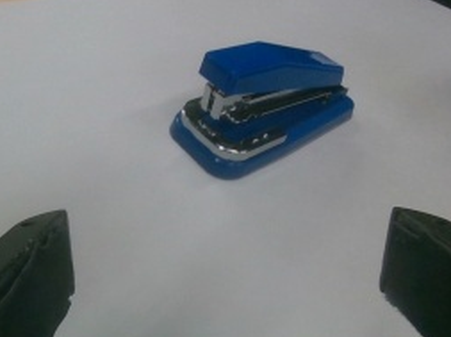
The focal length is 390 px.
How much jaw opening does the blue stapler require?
That'd be about 7.0 cm.
